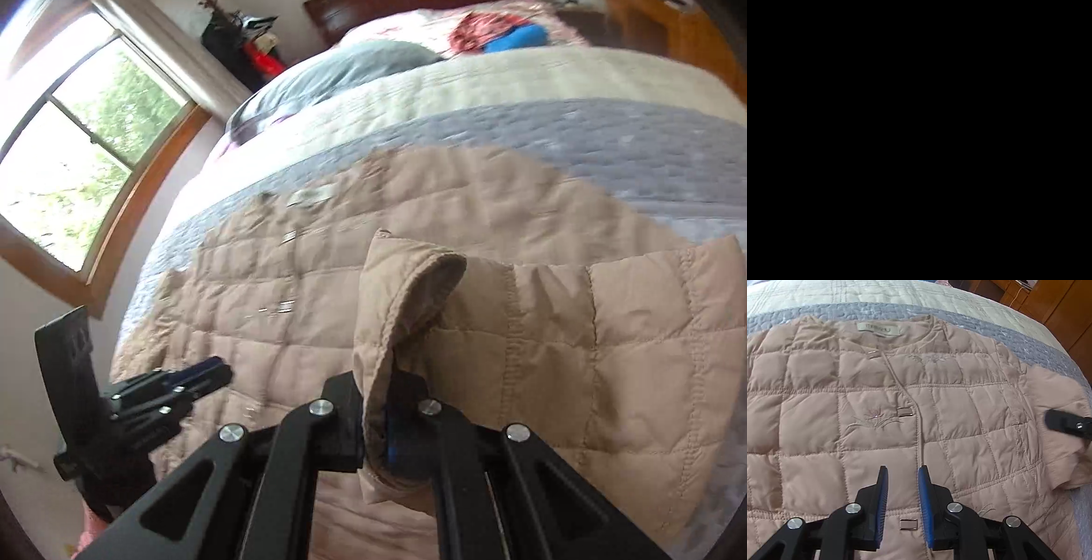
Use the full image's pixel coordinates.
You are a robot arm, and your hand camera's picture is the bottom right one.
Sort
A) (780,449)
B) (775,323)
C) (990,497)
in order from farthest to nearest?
(775,323) → (990,497) → (780,449)

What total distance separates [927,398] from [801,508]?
18.2 cm

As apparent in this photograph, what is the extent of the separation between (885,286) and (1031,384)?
38.0 centimetres

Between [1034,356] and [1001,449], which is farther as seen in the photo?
[1034,356]

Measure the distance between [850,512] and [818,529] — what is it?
0.02m

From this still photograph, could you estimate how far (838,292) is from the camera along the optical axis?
313mm

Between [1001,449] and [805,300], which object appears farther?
[805,300]

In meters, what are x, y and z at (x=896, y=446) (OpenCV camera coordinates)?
(-0.022, 0.026, 0.189)

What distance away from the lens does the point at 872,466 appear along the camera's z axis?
17.2cm

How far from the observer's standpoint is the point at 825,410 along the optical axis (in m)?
0.18

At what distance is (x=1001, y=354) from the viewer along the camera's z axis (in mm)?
320

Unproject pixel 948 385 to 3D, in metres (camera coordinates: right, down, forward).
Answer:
(0.039, -0.046, 0.253)

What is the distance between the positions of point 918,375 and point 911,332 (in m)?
0.09

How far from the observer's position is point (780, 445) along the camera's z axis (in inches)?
5.77

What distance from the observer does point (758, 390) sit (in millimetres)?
152

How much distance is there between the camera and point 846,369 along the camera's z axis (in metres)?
0.21

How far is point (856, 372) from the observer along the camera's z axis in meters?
0.21

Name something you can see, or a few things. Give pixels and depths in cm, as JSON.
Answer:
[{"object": "bed", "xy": [871, 292], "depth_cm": 34.0}, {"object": "beige quilted jacket", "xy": [846, 427], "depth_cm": 18.3}]
